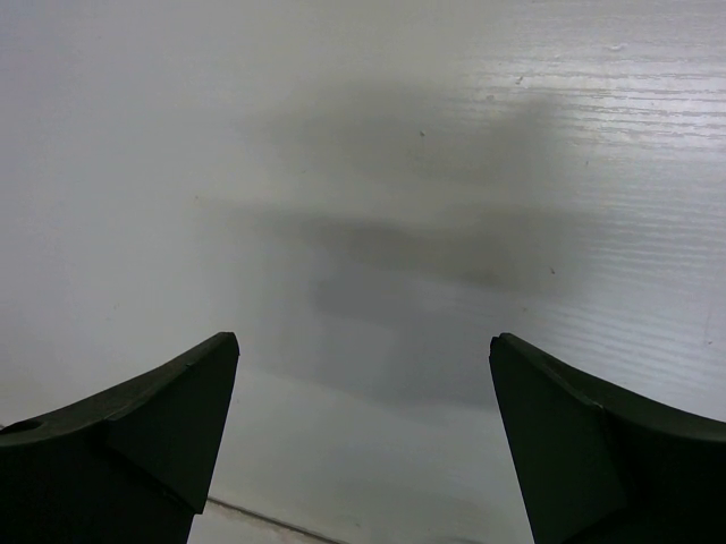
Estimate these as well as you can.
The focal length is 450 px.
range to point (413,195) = 18.8 cm
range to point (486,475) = 21.7 cm
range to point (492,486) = 21.8 cm
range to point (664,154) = 15.6 cm
